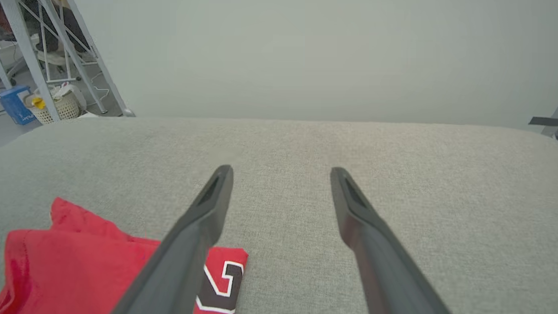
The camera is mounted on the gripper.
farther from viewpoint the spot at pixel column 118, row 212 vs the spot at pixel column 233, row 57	the spot at pixel column 233, row 57
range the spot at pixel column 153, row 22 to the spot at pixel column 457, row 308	28.2 inches
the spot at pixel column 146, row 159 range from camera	13.7 inches
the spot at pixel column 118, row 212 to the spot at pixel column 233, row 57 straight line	16.4 inches
